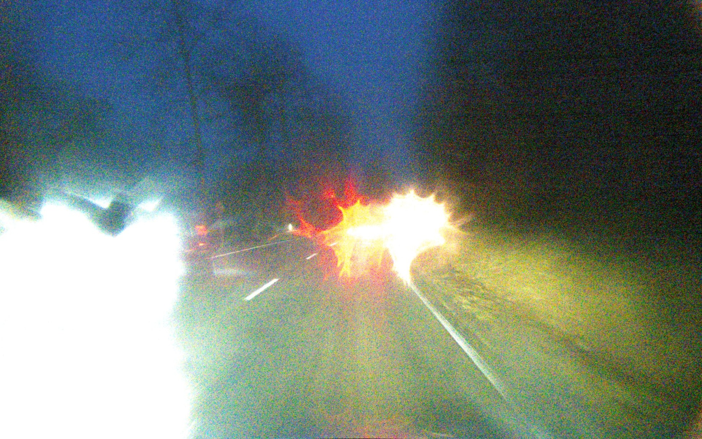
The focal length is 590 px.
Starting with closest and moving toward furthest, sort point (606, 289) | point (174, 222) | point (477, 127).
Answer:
point (606, 289) < point (174, 222) < point (477, 127)

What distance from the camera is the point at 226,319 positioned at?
8775 millimetres

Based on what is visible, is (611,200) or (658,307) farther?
(611,200)

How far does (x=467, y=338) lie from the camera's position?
305 inches

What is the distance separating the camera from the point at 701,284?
7.06m

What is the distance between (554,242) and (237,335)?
26.9 ft

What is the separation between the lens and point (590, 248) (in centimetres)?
1112

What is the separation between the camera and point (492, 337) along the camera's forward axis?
7.69 meters

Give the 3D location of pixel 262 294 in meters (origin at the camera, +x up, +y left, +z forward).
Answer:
(-1.48, 1.88, 11.76)

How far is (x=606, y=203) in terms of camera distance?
16168 millimetres

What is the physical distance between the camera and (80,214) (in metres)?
9.68

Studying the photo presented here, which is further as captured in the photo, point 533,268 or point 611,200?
point 611,200

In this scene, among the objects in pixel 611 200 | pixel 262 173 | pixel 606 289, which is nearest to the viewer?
pixel 606 289

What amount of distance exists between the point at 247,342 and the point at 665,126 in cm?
1259

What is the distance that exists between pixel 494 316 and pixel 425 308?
1.82 meters

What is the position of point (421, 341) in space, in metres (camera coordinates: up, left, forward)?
(-1.52, -0.82, 7.50)

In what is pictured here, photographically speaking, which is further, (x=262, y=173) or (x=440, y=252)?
(x=262, y=173)

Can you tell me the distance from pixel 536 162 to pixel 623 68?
333 inches

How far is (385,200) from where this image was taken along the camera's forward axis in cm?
2825

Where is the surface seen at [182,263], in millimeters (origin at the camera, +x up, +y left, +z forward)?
(-816, 3101, 10510)

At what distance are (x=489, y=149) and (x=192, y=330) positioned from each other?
21.3 meters

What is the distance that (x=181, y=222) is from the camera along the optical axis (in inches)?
452

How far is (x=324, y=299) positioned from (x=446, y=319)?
110 inches
